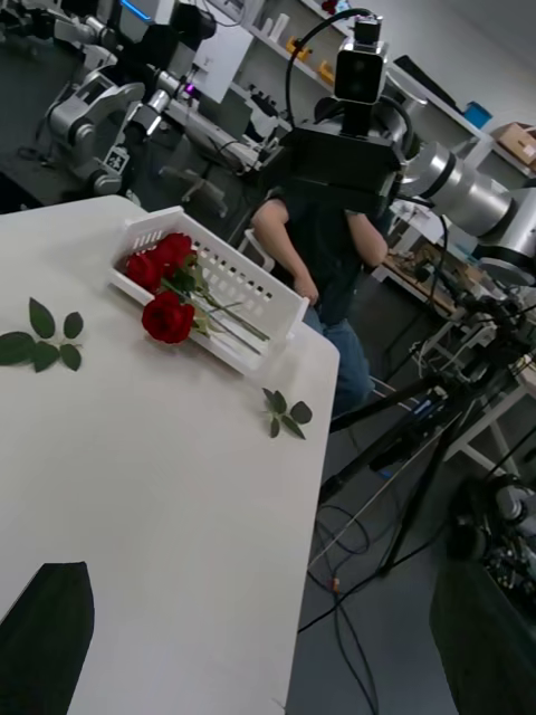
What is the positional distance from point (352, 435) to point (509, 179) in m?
4.45

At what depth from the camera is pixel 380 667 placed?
1.45 metres

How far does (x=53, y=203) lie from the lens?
2.11 meters

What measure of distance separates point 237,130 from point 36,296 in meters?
2.72

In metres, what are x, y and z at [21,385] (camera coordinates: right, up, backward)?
(-0.304, -0.035, -0.543)

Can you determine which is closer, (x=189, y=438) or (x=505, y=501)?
(x=189, y=438)

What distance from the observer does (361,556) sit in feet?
5.82

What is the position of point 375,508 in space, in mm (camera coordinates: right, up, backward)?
(521, -716, -2066)

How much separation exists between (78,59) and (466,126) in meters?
4.81

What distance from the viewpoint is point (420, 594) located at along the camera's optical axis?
181.2cm

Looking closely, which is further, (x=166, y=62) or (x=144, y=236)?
(x=166, y=62)

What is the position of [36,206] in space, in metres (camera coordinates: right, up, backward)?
(-1.091, 0.723, -2.068)

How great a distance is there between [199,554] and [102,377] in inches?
11.23

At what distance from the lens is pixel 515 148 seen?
4947 millimetres

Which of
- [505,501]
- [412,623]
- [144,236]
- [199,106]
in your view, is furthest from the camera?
[199,106]

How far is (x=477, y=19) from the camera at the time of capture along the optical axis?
4.59 metres

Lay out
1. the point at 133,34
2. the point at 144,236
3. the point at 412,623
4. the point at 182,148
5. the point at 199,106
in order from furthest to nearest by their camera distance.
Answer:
the point at 182,148, the point at 199,106, the point at 133,34, the point at 412,623, the point at 144,236

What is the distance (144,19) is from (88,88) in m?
0.38

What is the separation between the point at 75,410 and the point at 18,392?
69 millimetres

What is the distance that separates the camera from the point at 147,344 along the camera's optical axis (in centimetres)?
74.9

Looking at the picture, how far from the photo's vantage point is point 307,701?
1251mm

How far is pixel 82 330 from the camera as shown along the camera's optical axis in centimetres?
68.1
